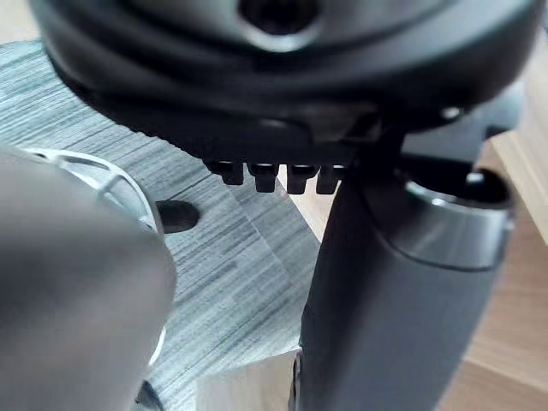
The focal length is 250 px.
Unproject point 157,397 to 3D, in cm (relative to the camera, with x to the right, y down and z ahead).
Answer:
(-25.7, 36.7, 52.2)

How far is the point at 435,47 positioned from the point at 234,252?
22.56 inches

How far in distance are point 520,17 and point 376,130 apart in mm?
26

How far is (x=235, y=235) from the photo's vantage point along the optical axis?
589 millimetres

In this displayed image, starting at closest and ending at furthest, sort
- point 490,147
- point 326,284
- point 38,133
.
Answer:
point 326,284 < point 490,147 < point 38,133

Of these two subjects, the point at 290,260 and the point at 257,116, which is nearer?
the point at 257,116

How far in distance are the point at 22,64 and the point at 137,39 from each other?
73.3 cm

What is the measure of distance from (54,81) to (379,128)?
720 mm

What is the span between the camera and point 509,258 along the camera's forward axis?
0.271 meters

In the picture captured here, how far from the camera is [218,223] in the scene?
58.0 centimetres

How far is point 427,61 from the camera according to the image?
0.041 metres

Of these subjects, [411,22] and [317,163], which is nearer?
[411,22]

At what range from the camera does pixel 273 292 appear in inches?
23.86

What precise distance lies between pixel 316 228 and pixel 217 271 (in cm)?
25.6

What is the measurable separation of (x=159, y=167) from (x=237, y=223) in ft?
0.677

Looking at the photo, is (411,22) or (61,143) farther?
(61,143)

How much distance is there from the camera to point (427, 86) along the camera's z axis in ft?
0.144

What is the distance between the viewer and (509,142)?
0.197 meters

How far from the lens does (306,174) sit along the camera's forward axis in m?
0.097

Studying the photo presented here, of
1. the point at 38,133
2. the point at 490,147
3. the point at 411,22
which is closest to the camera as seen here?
the point at 411,22

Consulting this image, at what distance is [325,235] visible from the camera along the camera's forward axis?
69 mm

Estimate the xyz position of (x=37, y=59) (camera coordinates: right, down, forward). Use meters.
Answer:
(-0.501, -0.324, 0.507)

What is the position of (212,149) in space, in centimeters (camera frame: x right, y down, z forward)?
(-1.9, -1.8, 6.7)
